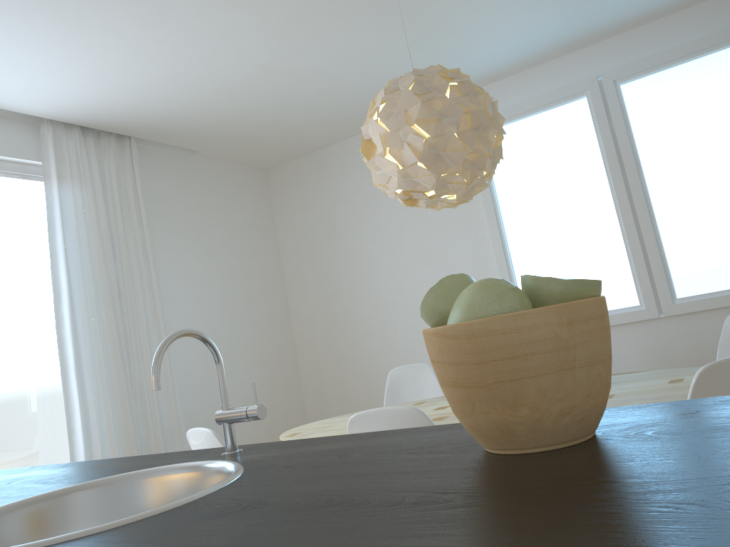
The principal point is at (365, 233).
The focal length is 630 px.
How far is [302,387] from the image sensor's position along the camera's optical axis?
524cm

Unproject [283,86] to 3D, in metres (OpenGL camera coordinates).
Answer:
(-0.50, 0.91, -3.89)

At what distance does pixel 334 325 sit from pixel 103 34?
114 inches

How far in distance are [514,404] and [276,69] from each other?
329 centimetres

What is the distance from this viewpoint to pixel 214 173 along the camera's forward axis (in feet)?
16.3

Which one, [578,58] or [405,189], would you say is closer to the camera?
[405,189]

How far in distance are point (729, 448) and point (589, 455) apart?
12 centimetres

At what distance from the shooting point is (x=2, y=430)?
3.27m

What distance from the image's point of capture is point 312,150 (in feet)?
17.2

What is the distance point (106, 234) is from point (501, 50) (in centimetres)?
271

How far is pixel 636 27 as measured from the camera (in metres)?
4.00

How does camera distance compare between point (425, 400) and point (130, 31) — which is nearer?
point (130, 31)

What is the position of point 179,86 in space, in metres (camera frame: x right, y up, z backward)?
(-1.07, 0.85, -3.63)

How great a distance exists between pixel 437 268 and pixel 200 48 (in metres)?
2.31

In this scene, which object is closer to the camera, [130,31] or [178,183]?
[130,31]

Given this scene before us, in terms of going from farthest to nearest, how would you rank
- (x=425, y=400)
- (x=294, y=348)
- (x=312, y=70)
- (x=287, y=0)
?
1. (x=294, y=348)
2. (x=312, y=70)
3. (x=425, y=400)
4. (x=287, y=0)

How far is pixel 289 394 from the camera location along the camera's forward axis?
5.08 meters

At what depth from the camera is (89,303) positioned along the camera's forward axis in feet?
12.0

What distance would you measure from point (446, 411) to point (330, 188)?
2.76m

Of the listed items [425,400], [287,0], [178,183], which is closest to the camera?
[287,0]

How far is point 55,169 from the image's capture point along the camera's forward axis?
3.72 meters

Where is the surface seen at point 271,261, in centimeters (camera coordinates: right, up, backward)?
(-78, -23, -530)

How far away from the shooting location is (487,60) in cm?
407
